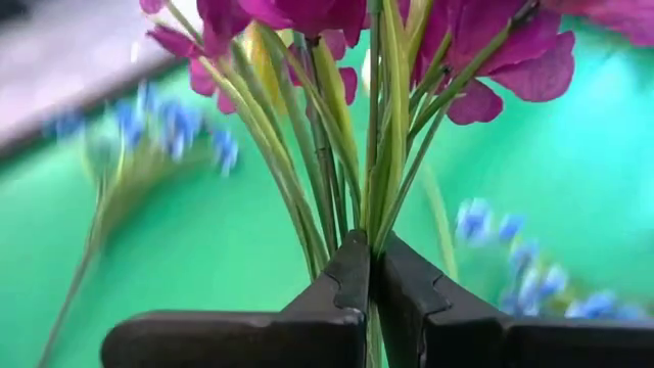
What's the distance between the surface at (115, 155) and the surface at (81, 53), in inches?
The estimated distance from the surface at (81, 53) to the surface at (115, 155) is 8.9 in.
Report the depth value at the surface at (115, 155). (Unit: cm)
In camera coordinates, the surface at (115, 155) has a depth of 36.5 cm.
